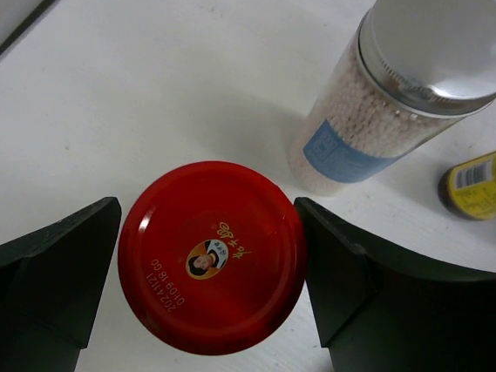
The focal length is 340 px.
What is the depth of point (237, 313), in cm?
11.2
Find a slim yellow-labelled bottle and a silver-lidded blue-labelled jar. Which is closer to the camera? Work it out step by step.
Slim yellow-labelled bottle: pixel (469, 188), depth ≈ 22.9 cm
Silver-lidded blue-labelled jar: pixel (418, 67), depth ≈ 12.2 cm
Depths: 12.2 < 22.9
Closer to the camera: silver-lidded blue-labelled jar
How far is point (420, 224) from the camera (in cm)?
25.5
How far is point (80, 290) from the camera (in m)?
0.111
